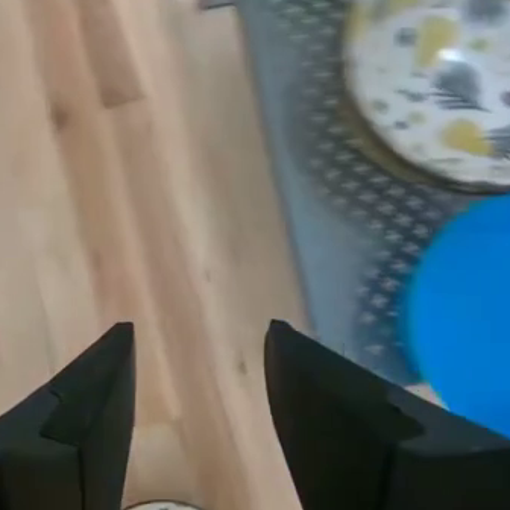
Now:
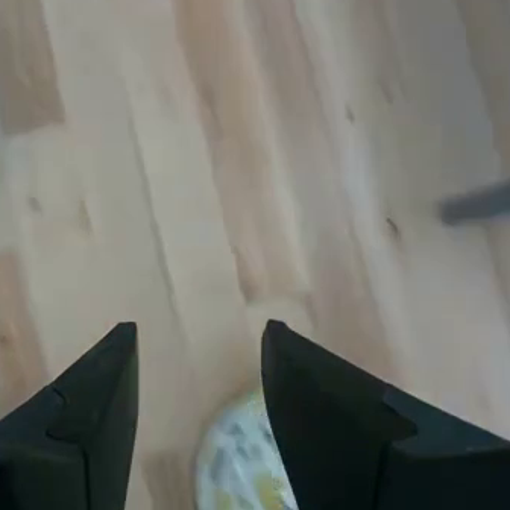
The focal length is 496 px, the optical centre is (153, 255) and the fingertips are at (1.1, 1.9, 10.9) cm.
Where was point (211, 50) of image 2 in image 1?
[98, 223]
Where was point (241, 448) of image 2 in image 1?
out of view
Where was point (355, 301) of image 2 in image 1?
[219, 438]
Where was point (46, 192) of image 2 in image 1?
out of view
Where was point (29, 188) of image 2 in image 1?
out of view
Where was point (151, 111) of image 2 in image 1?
[50, 272]
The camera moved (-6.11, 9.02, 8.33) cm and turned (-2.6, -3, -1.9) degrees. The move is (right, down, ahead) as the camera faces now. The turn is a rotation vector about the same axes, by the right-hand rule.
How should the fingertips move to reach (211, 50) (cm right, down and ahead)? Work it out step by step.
In image 1: (98, 223)
Lens distortion: small
With the camera's turn undone = (98, 223) rotated by (2.6, 3, 1.9) degrees = (125, 199)
Parallax in y = 199 - 50 = 149 px
Pixels from centre = 199 - 255 = -56 px
Depth = (focal length * move down - pixels from centre * move ahead) / parallax = (496 * 9.02 - (-56) * 8.33) / 149 = (4473.92 - (-466.48)) / 149 = 4940.4 / 149 = 33.2 cm
Right of the camera = (x - centre x) * depth / focal length = (211 - 153) * 33.2 / 496 = 3.9 cm
Down from the camera = (y - centre y) * depth / focal length = (50 - 255) * 33.2 / 496 = -13.7 cm
From the fingertips = (right, down, depth) - fingertips = (3.9, -13.7, 33.2) - (1.1, 1.9, 10.9) = (2.8, -15.6, 22.3) cm
Between the fingers? no
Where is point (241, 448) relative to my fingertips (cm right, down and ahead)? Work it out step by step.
In image 1: out of view, so can't triangulate
Depth by eye: about 31.5 cm
Right of the camera = (x - centre x) * depth / focal length = (241 - 153) * 31.5 / 496 = 5.6 cm
Down from the camera = (y - centre y) * depth / focal length = (448 - 255) * 31.5 / 496 = 12.3 cm
From the fingertips = (right, down, depth) - fingertips = (5.6, 12.3, 31.5) - (1.1, 1.9, 10.9) = (4.5, 10.4, 20.6) cm
Between the fingers? no
